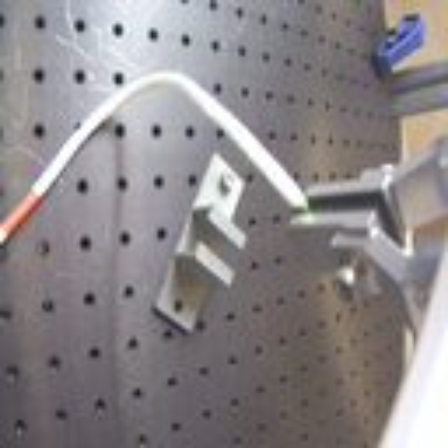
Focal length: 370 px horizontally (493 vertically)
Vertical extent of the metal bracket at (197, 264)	28 millimetres
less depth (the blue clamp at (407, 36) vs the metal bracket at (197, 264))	The metal bracket
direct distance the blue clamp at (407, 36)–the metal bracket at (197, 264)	334 millimetres
